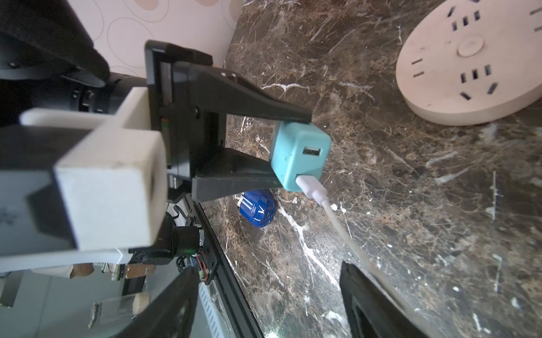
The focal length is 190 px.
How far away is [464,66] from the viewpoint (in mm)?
148

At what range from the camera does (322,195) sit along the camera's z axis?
109 mm

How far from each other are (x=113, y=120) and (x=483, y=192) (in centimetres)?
24.4

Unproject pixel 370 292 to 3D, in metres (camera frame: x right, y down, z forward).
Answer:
(0.039, 0.045, 0.073)

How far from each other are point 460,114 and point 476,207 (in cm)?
7.1

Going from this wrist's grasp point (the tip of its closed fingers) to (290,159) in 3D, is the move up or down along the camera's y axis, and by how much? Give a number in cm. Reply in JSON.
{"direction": "up", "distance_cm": 5.6}

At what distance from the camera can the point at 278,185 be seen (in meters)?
0.146

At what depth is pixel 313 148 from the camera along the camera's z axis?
0.119m

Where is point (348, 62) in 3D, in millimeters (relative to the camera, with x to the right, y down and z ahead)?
(106, -135, 258)

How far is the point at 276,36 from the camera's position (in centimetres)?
38.8

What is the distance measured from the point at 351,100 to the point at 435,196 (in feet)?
0.450

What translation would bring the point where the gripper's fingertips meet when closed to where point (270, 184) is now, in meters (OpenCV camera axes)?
(0.000, -0.039, 0.050)

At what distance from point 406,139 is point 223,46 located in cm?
60.3

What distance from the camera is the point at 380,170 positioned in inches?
8.12

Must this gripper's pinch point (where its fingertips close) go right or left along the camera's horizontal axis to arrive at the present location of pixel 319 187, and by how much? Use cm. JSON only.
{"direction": "right", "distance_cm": 2.9}

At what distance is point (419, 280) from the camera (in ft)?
0.554

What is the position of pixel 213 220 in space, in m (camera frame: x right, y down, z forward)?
(-0.137, 0.117, 0.456)

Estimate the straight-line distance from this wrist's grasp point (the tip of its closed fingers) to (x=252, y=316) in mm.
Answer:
280

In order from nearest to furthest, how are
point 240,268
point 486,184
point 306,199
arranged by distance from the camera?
1. point 486,184
2. point 306,199
3. point 240,268

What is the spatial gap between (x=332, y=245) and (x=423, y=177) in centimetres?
11.8

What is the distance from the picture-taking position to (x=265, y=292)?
300mm

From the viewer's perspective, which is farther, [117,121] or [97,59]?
[97,59]

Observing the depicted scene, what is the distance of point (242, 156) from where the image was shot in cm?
17.4

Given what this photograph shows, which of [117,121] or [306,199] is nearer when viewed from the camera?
[117,121]

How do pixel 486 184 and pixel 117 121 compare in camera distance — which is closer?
pixel 117 121

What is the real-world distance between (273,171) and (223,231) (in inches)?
11.93

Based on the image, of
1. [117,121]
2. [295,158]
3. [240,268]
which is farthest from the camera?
[240,268]
